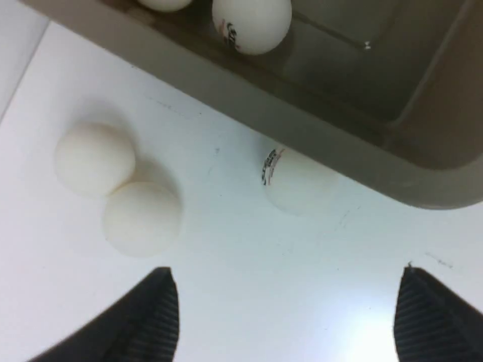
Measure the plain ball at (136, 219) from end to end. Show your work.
Real size ≈ 3.9 cm
Edges: (102, 219), (180, 219)
Size in pixels = 180 - 102 = 78 px
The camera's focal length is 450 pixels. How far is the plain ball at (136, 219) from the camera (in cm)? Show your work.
Depth = focal length × real size / size in pixels = 450 × 3.9 / 78 = 22.5 cm
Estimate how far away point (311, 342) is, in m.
0.261
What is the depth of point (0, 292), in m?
0.282
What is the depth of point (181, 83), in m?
0.150
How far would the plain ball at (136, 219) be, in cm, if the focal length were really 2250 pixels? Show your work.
Depth = focal length × real size / size in pixels = 2250 × 3.9 / 78 = 112.5 cm
